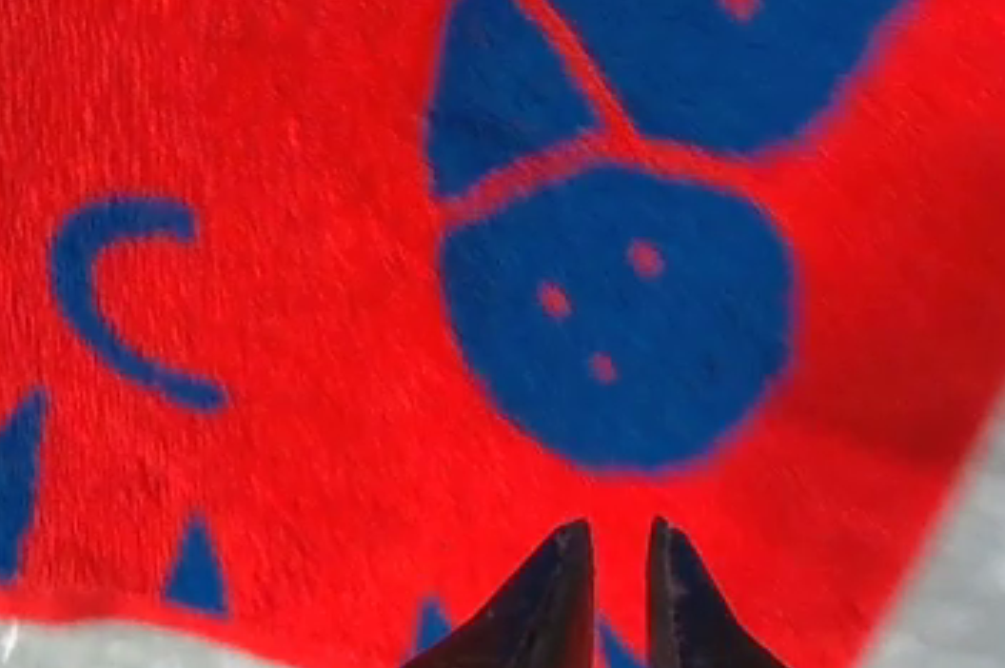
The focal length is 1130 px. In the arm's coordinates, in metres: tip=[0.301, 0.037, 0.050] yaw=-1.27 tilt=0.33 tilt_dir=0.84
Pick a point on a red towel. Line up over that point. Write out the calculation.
Red towel: at (301, 169)
Spot straight below the gripper: (667, 397)
Error right in the picture ≈ -0.055 m
Error up in the picture ≈ 0.036 m
Picture right, in the arm's axes = (cos(yaw), sin(yaw)) = (cos(-1.27), sin(-1.27)) = (0.296, -0.955)
Picture up, in the arm's axes = (-sin(yaw), cos(yaw)) = (0.955, 0.296)
Move = error right × picture right + error up × picture up = -0.055 × (0.296, -0.955) + 0.036 × (0.955, 0.296) = (0.018, 0.063) m
Goal = tip + move = (0.301, 0.037) + (0.018, 0.063) = (0.319, 0.100) m
Length of the move = √(0.018² + 0.063²) = 0.066 m
Lined up before moving (within 0.02 m)? 0.066 ≥ 0.02, so no
